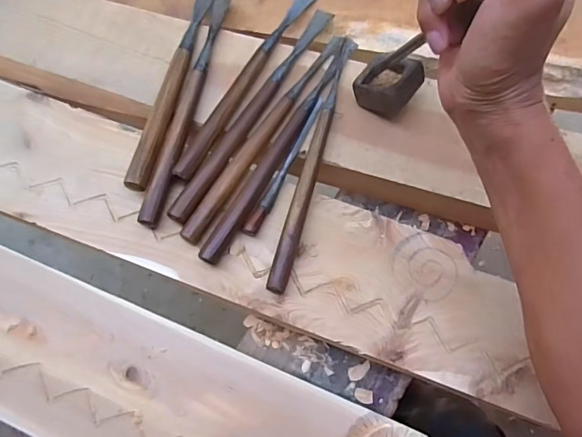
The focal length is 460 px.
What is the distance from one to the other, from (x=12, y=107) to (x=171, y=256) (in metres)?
0.213

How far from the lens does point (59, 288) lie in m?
0.383

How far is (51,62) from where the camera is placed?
45.8 centimetres

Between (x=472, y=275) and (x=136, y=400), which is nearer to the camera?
(x=136, y=400)

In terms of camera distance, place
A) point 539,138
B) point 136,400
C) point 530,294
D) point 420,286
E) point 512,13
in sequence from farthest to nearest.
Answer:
point 420,286 > point 136,400 > point 530,294 > point 539,138 > point 512,13

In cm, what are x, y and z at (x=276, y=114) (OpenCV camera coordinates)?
(-1.4, -9.7, 42.7)

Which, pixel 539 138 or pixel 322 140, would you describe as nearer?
pixel 539 138

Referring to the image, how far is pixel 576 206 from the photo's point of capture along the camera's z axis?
0.264 m

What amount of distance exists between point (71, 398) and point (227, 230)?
0.178 m

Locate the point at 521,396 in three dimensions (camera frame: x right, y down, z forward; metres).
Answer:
(0.184, 0.142, 0.367)

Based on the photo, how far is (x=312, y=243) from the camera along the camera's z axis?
40.2 cm

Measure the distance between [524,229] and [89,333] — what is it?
0.332 metres

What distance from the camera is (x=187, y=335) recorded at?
375 millimetres

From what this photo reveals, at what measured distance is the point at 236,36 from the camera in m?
0.461

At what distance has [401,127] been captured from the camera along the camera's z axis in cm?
43.2

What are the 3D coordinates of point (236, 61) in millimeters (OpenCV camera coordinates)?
(-53, -155, 454)

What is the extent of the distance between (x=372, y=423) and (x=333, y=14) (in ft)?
1.286

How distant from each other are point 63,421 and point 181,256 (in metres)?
0.154

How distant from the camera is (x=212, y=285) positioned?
1.273ft

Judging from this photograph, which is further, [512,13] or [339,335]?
[339,335]

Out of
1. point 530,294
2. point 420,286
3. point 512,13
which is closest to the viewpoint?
point 512,13

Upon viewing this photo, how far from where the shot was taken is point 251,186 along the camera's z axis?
0.402 m

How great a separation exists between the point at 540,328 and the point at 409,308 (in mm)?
114
